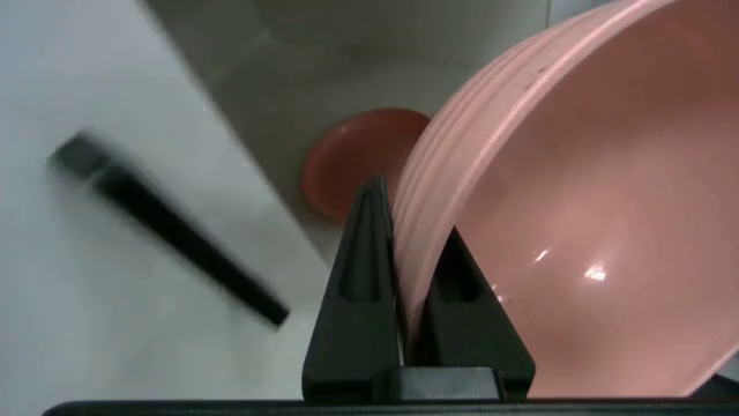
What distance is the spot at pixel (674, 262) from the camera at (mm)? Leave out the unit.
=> 160
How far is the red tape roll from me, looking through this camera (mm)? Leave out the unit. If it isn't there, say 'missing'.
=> missing
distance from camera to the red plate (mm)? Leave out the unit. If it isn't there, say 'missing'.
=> 450
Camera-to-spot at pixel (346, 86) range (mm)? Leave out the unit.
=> 594
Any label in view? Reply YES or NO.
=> NO
